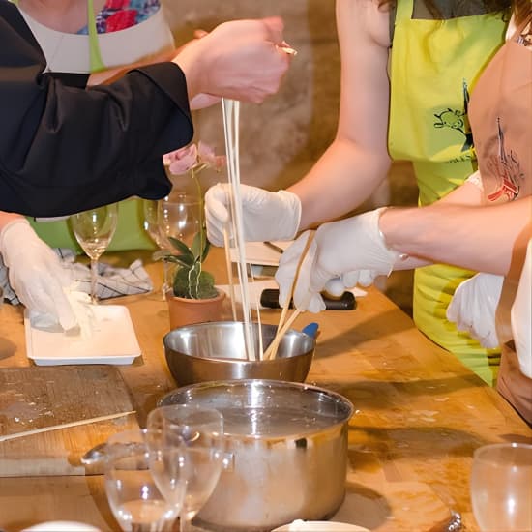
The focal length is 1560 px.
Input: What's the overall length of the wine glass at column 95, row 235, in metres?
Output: 0.16 meters
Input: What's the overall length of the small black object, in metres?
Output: 0.17 meters
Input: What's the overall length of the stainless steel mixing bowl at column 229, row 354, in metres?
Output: 0.21 meters
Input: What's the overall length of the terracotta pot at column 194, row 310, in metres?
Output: 0.09 meters
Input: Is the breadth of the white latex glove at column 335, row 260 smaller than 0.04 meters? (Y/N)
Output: N
